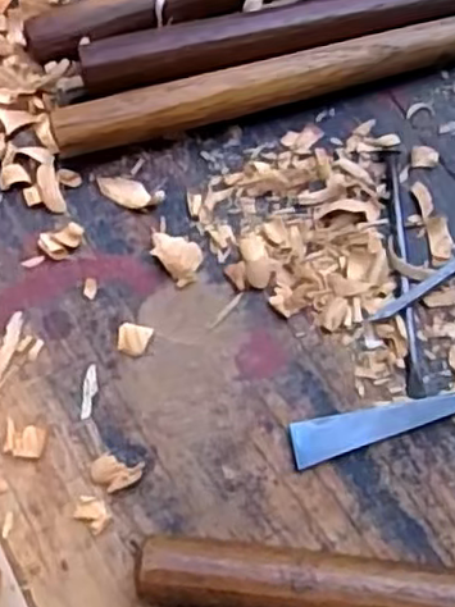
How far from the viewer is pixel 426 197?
273mm

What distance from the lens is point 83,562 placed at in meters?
0.262

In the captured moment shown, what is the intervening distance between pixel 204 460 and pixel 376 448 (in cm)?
5.3

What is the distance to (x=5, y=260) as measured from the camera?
28.2 centimetres

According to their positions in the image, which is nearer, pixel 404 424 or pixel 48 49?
pixel 404 424

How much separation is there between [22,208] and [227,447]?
10.5 cm

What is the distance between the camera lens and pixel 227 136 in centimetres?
28.2

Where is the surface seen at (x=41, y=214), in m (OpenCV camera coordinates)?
(-0.062, -0.030, 0.283)

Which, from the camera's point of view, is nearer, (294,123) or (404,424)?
(404,424)

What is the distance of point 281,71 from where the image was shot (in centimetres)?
26.8

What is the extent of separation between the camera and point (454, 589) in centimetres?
23.7

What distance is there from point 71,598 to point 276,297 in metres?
0.108

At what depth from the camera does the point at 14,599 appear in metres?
0.254

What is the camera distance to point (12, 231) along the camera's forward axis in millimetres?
284

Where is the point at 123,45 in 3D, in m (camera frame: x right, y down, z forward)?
(-0.034, -0.084, 0.268)

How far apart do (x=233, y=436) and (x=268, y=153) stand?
0.094m

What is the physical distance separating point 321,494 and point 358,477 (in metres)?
0.013

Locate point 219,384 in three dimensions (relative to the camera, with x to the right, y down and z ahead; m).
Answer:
(-0.002, 0.025, 0.268)

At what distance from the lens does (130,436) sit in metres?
0.267

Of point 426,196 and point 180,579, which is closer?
point 180,579

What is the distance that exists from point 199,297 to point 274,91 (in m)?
0.072
